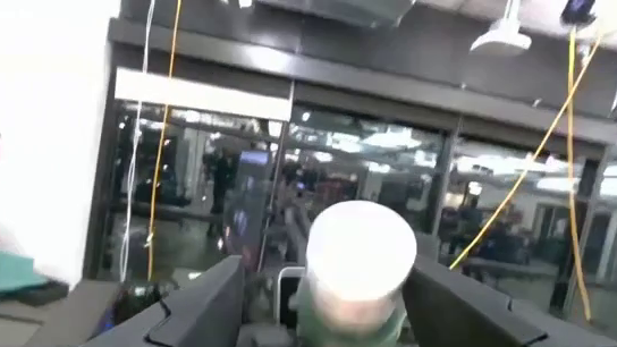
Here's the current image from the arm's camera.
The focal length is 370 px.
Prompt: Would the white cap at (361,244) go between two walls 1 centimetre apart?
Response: No

